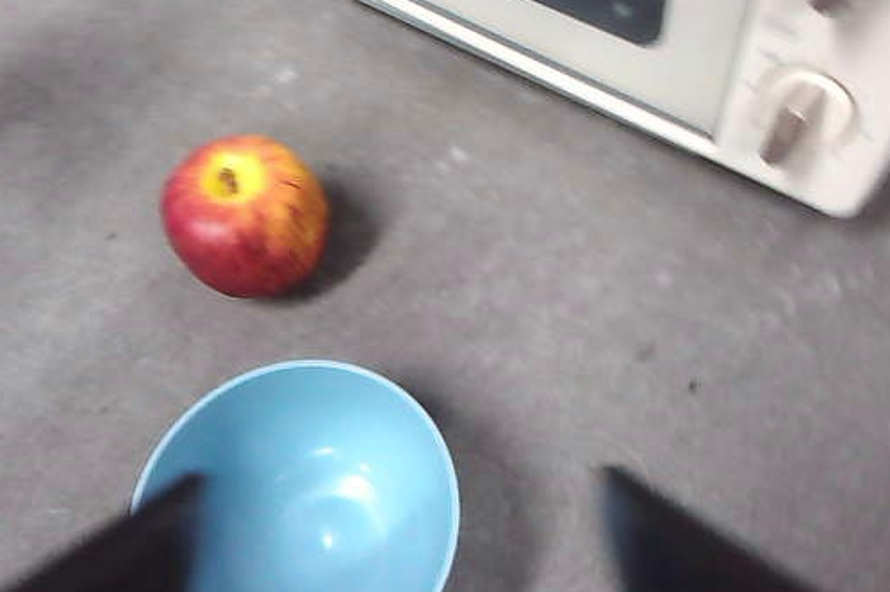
Would turning the camera right swing it away from or toward the dark-red apple?
[a] away from [b] toward
a

Were the dark-red apple moved across to the gripper's other side, would it appear right of the gripper in the image?
[a] no [b] yes
b

